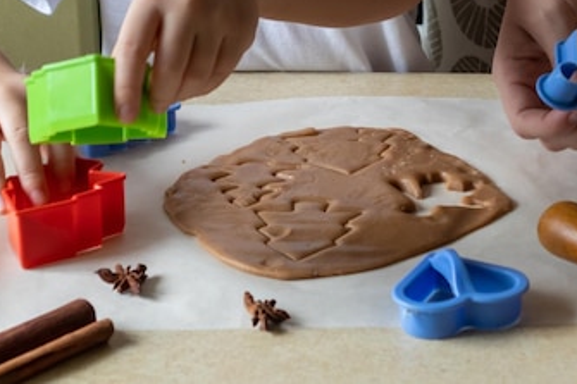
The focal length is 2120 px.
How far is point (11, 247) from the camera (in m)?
0.990
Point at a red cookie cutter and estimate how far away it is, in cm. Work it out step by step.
Pixel: (66, 216)
Endpoints: (9, 240), (123, 192)
Size in the image = √((123 - 9)² + (240 - 192)²) = 124 px
Actual size ≈ 5.7 cm
Depth = focal length · actual size / size in the image = 2120 · 5.7 / 124 = 97.5 cm
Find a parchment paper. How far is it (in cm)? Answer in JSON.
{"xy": [197, 290], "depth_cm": 95.5}
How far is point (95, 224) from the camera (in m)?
0.990
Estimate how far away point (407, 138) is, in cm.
110.3
